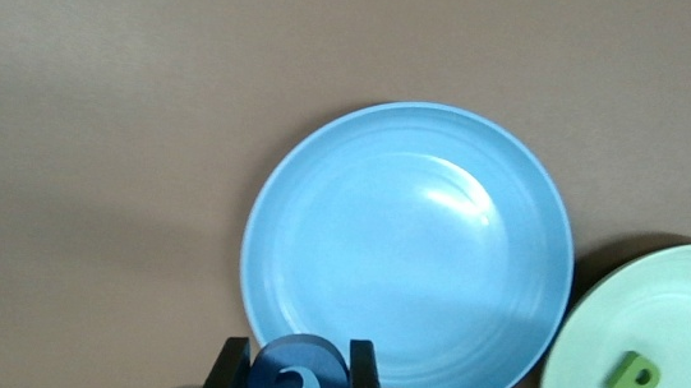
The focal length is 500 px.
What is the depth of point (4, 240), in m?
0.307
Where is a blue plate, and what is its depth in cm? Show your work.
Pixel: (409, 232)
Opposite edges: (266, 184), (562, 313)
Size in pixels = √((562 − 266)² + (313 − 184)²) = 323 px
Physical size ≈ 19.3 cm
Distance from the camera = focal length × physical size / size in pixels = 500 × 19.3 / 323 = 29.9 cm
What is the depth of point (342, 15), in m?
0.298
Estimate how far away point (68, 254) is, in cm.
31.0
